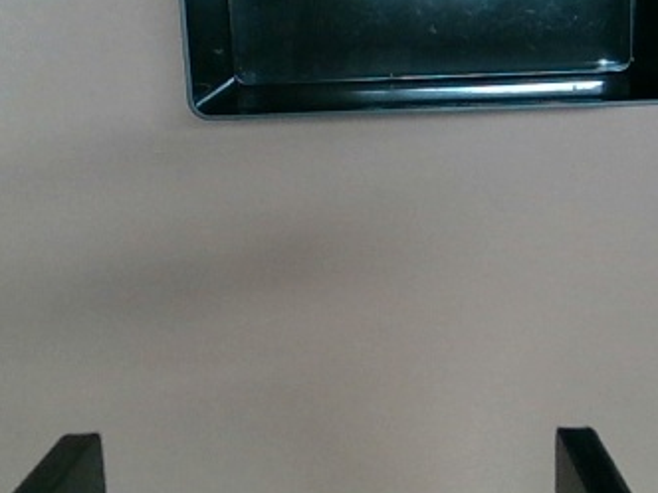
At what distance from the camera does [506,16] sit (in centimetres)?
55.3

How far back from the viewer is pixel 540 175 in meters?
0.59

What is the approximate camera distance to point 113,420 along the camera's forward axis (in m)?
0.69

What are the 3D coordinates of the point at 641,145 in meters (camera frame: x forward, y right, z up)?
(0.573, 0.241, 0.078)

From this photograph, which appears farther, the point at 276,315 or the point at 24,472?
the point at 24,472

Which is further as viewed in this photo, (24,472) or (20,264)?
(24,472)

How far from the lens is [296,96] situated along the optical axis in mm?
581

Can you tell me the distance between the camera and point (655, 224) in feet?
1.94

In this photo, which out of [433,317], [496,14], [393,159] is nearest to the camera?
[496,14]

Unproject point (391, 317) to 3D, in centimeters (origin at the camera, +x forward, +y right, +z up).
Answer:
(63.7, 5.2, -5.7)

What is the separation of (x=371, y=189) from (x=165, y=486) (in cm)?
32.6

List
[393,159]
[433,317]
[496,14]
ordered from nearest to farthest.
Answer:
[496,14] < [393,159] < [433,317]

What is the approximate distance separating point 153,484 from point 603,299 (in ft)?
1.38

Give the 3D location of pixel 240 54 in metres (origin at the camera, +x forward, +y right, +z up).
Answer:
(0.581, -0.067, 0.148)

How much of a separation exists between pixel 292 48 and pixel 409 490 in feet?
1.28

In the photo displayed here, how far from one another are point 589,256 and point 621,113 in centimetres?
11.7

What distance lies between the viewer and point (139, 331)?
0.66m

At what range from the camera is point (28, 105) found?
60.7 centimetres

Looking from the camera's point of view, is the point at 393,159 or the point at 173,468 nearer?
the point at 393,159

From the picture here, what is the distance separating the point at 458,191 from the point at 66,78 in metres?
0.32

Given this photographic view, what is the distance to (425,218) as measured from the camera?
1.994 feet

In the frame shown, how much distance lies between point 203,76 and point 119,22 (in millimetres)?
103

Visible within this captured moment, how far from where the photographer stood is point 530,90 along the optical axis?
56.1 centimetres
